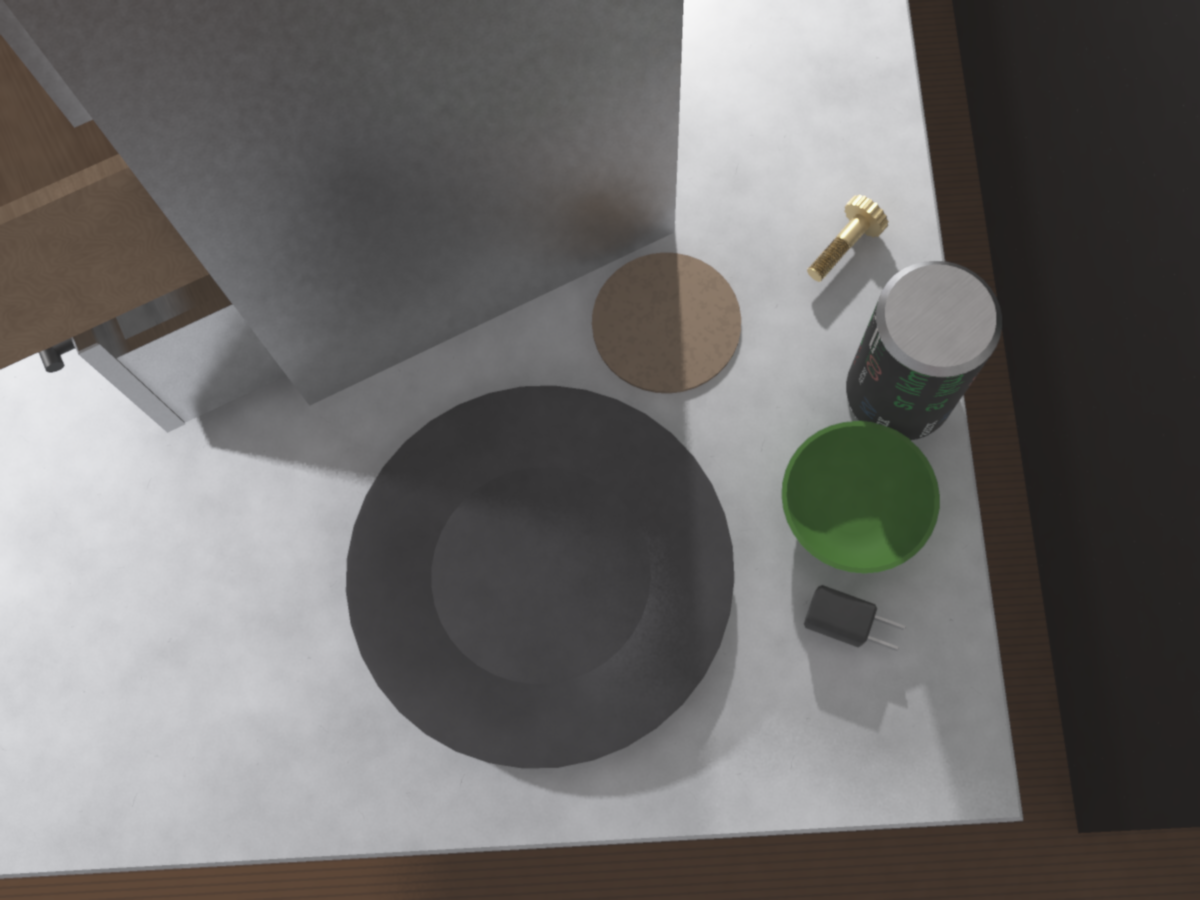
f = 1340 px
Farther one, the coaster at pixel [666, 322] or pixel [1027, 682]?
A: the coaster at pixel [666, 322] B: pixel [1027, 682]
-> B
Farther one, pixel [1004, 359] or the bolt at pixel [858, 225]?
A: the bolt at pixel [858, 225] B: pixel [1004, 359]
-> B
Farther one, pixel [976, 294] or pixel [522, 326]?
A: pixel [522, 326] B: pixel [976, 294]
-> A
